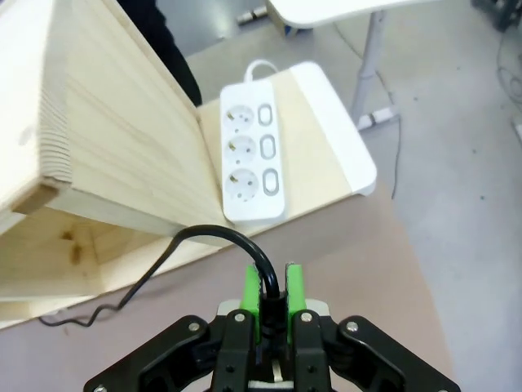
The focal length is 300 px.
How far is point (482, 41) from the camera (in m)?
1.38
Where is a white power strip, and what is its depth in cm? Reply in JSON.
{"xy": [253, 156], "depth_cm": 33.8}
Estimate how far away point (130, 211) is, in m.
0.13
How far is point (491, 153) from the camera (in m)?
1.24
